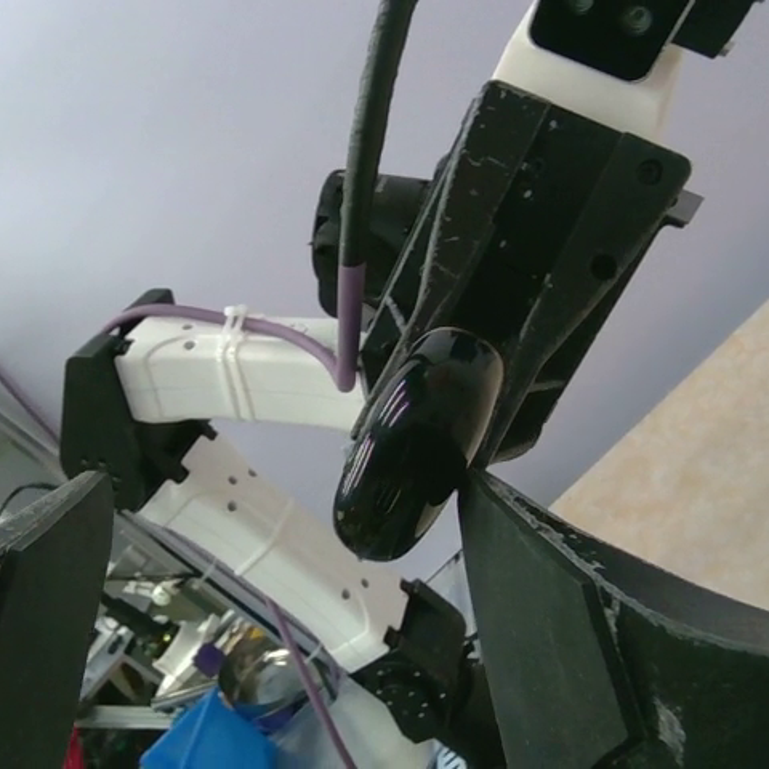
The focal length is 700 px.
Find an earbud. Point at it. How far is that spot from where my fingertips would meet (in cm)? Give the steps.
Where the fingertips would meet: pixel (286, 485), depth ≈ 14.9 cm
Earbud: pixel (420, 436), depth ≈ 14.0 cm
Ahead = object depth - fingertip depth = 14.0 - 14.9 = -0.9 cm
Right of the fingertips ≈ 2.7 cm
Down from the fingertips ≈ -1.1 cm
Distance = √(ahead² + right² + down²) = √((-0.9)² + 2.7² + (-1.1)²) = 3.1 cm
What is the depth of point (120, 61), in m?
0.714
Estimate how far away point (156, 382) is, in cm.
41.7
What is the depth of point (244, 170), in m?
0.733
